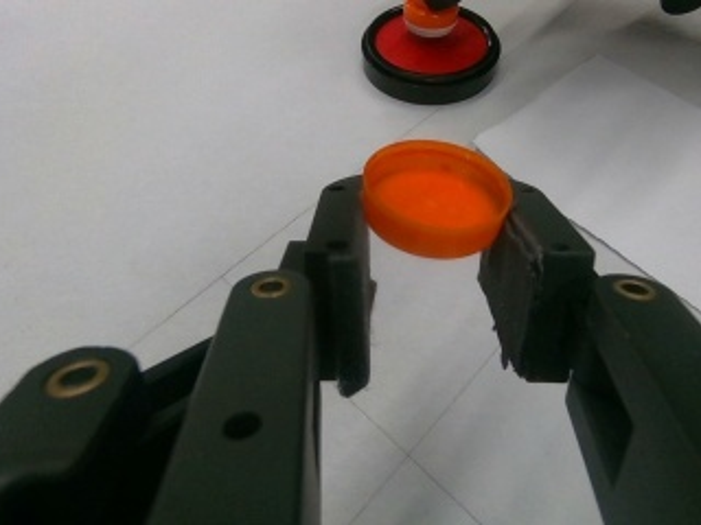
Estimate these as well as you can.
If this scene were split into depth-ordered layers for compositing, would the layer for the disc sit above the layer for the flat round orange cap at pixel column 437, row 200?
no

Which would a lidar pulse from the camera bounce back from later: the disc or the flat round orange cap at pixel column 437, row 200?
the disc

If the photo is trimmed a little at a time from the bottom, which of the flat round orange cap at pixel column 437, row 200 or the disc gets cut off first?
the flat round orange cap

